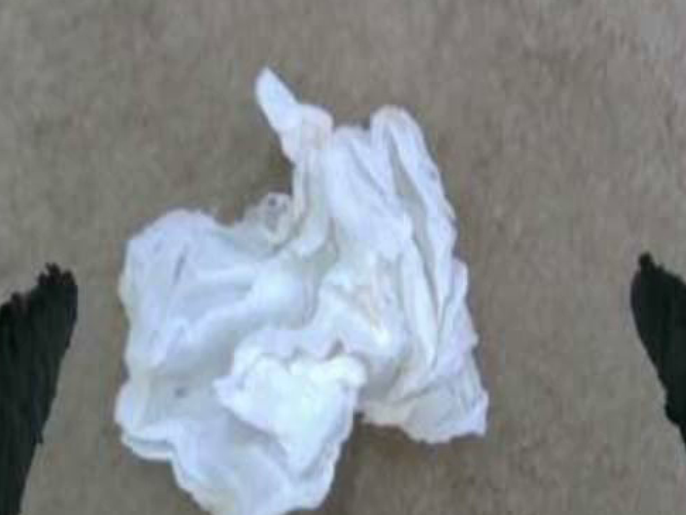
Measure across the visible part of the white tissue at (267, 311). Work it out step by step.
True size ≈ 11.3 cm
Edge pixels: (118, 395), (450, 208)
Size in the image = sqrt((450 - 118)^2 + (395 - 208)^2) = 381 px
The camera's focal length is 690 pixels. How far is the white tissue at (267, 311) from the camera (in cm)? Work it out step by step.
Depth = focal length * true size / size in the image = 690 * 11.3 / 381 = 20.5 cm
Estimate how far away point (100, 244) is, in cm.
23.5
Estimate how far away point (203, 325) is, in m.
0.21
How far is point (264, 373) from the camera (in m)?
0.20
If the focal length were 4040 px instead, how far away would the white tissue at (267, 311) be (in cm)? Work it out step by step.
Depth = focal length * true size / size in the image = 4040 * 11.3 / 381 = 119.8 cm
